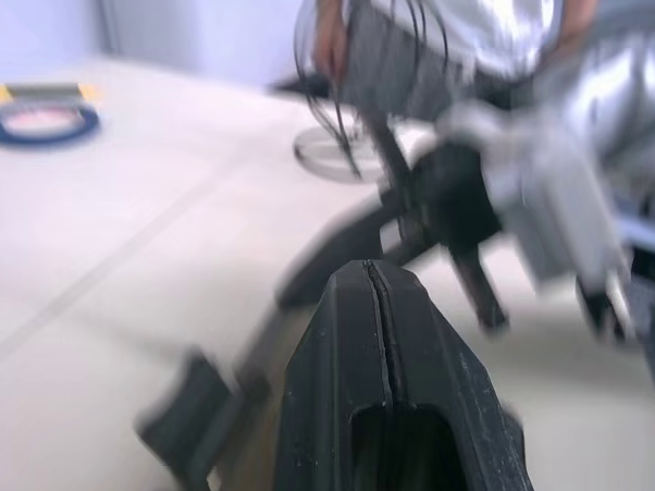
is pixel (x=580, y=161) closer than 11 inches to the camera yes
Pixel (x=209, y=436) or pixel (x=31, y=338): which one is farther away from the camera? pixel (x=31, y=338)
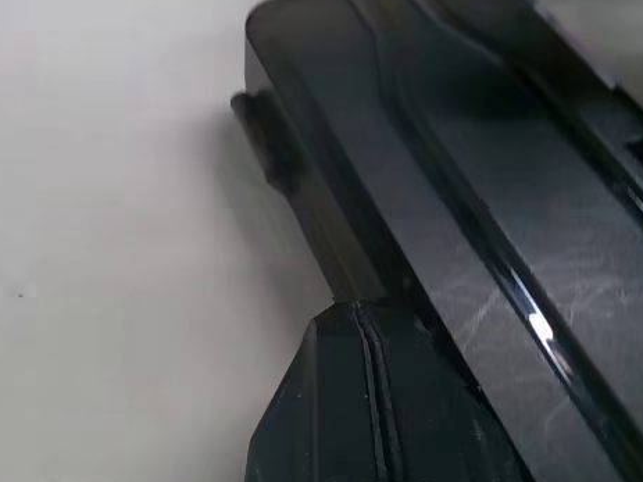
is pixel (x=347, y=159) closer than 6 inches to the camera yes
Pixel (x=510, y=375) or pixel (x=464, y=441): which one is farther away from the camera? pixel (x=510, y=375)
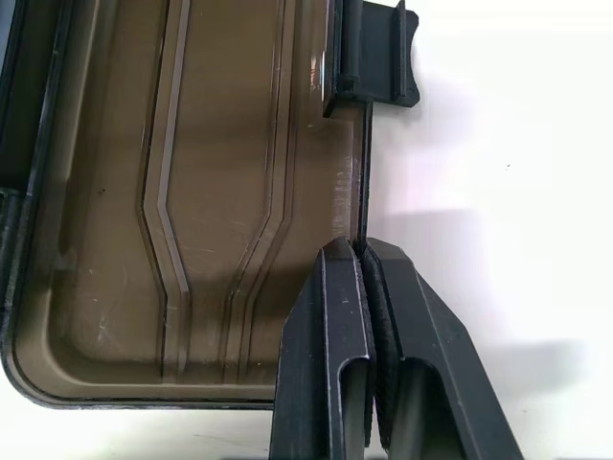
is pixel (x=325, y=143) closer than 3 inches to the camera no
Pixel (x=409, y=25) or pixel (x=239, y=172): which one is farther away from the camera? pixel (x=409, y=25)
